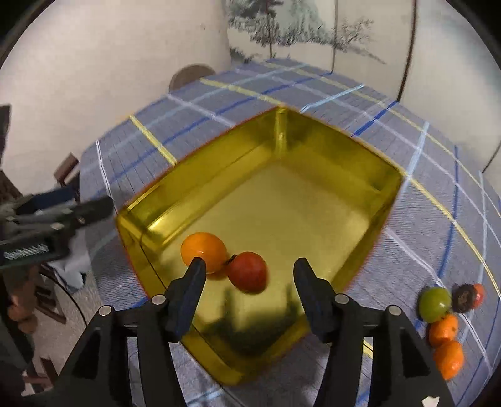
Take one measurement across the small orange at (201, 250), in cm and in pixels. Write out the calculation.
True size ≈ 3.9 cm
Opposite edges: (182, 243), (227, 260)
Apparent size = √((227 - 182)² + (260 - 243)²) = 48 px
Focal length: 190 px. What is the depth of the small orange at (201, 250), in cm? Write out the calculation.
Depth = focal length × true size / apparent size = 190 × 3.9 / 48 = 15.4 cm
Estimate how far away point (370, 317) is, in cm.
6.4
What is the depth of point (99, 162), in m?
0.287
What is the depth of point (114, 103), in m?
1.032
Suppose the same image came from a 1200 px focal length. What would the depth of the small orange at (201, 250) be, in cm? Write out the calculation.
Depth = focal length × true size / apparent size = 1200 × 3.9 / 48 = 97.5 cm
